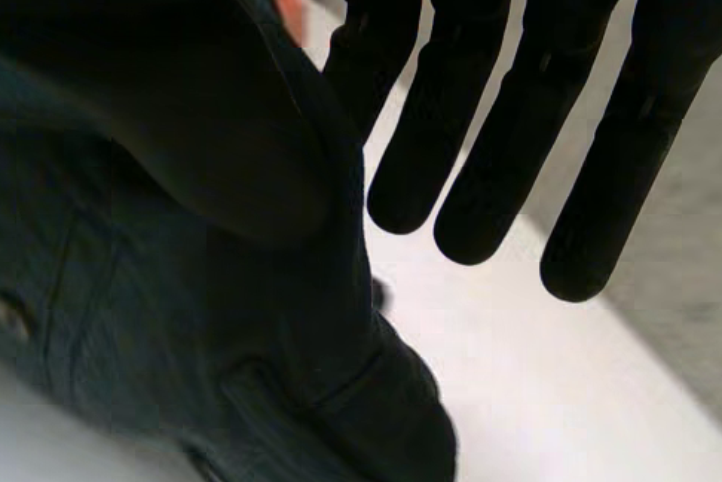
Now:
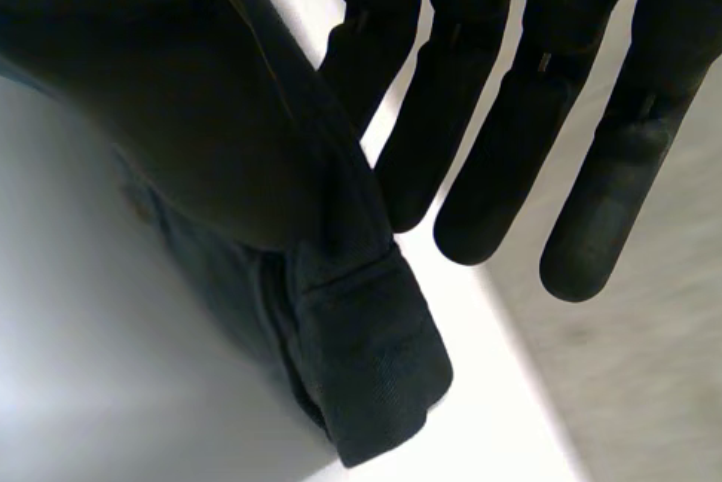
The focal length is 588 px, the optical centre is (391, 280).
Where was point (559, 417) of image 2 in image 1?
[704, 398]
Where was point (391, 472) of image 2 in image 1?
[542, 476]
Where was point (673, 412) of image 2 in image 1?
out of view
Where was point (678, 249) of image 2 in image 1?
out of view
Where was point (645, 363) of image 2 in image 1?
out of view
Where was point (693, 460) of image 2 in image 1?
out of view
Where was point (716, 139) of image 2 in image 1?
out of view
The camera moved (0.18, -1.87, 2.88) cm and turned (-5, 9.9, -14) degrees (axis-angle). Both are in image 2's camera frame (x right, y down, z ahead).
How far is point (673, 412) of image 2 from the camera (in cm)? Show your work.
In image 1: out of view, so can't triangulate
Depth by eye ≈ 59.9 cm
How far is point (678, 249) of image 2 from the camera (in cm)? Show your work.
In image 1: out of view, so can't triangulate
Depth by eye ≈ 59.3 cm
